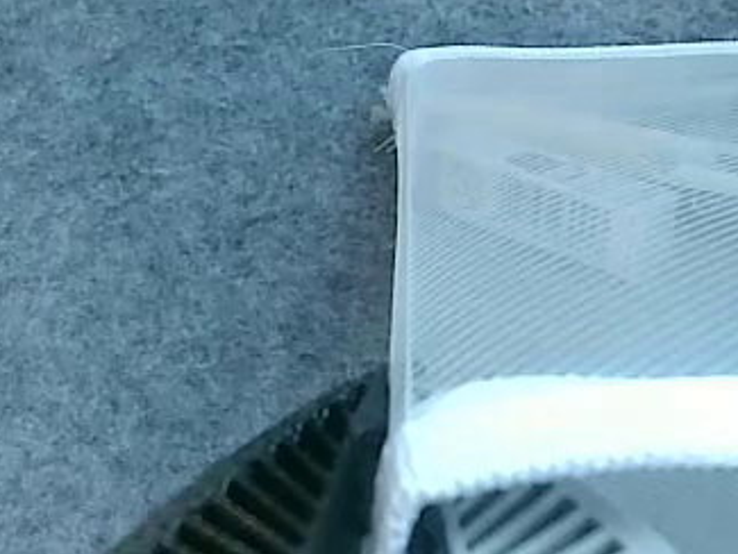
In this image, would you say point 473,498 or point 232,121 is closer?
point 473,498

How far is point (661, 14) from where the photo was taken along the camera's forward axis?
0.288 meters

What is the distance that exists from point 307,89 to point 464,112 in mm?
52

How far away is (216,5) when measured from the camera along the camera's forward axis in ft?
1.023

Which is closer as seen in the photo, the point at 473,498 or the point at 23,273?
the point at 473,498

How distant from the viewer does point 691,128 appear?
0.266 m

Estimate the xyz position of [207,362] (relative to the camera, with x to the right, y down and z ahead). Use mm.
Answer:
(-45, 24, 291)

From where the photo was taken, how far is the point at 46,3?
0.321 metres

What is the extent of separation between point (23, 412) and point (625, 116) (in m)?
0.186

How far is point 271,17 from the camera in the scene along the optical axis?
30.8 centimetres

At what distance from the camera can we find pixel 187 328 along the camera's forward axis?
294mm

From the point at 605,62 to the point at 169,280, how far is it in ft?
0.450

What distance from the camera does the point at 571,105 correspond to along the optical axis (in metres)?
0.274

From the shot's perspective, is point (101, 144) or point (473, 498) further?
point (101, 144)

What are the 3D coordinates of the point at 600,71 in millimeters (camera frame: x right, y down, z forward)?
(63, -56, 277)

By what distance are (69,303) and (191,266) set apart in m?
0.037

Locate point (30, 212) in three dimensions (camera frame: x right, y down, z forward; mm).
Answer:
(-99, -19, 308)

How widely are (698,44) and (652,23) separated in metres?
0.016

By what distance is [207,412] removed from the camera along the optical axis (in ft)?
0.945

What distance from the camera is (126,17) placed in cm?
31.6

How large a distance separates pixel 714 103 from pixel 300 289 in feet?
0.405
